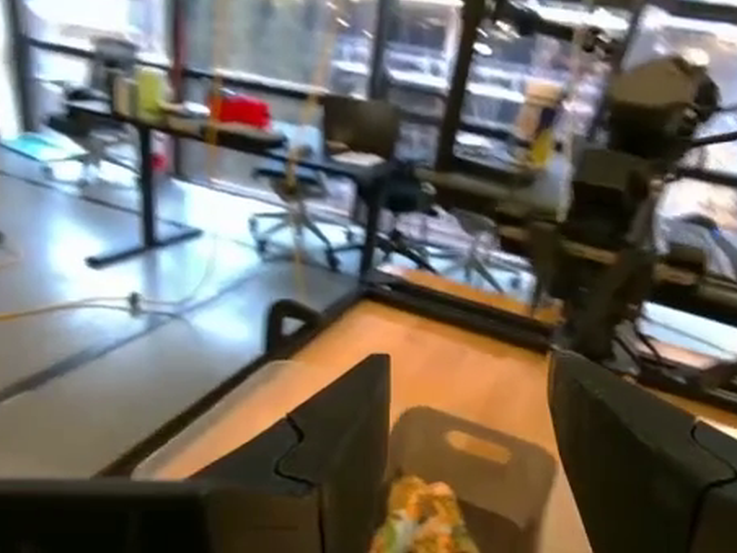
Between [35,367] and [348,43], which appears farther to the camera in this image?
[348,43]

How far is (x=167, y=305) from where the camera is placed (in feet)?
8.202

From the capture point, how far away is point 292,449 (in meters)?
0.068

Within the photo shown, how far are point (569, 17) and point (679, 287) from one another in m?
0.954

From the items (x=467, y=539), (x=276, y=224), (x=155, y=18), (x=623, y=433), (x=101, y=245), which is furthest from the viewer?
(x=155, y=18)

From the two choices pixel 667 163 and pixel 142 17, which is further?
pixel 142 17

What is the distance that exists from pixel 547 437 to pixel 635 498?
1.872ft

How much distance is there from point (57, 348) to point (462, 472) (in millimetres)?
2052

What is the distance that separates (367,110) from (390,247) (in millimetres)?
889

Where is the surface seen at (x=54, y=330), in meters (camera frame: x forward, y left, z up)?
(2.202, 1.255, -0.217)

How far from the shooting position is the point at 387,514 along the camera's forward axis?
0.435 meters

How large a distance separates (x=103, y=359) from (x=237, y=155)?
2.139 meters

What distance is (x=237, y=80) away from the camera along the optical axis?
3.886m

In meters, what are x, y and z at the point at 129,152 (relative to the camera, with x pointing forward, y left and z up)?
(3.915, 1.702, 0.887)

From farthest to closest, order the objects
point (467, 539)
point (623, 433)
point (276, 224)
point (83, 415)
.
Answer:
1. point (276, 224)
2. point (83, 415)
3. point (467, 539)
4. point (623, 433)

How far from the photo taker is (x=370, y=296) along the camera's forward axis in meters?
0.859

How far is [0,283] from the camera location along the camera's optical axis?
2.490m

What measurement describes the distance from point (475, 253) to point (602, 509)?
3.210m

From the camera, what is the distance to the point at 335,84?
144.88 inches

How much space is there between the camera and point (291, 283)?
289.8 cm

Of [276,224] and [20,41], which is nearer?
[276,224]

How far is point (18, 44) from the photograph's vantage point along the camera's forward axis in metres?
4.293

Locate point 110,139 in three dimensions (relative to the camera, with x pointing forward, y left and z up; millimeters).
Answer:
(3912, 1837, 978)
